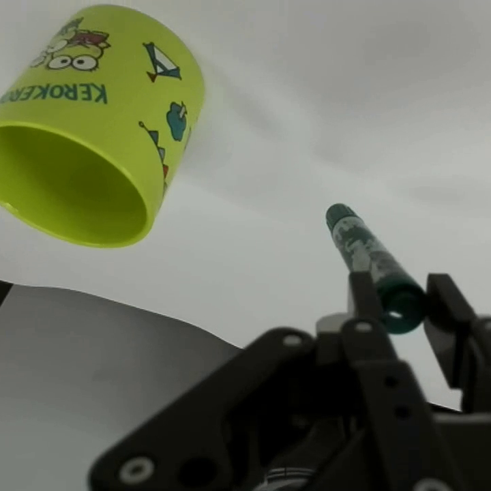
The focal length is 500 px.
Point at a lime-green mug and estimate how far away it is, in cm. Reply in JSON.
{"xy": [92, 130], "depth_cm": 21.1}
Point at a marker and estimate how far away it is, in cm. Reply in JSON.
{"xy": [365, 249], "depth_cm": 20.0}
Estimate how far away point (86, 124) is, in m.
0.210
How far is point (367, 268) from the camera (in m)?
0.184
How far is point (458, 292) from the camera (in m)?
0.152
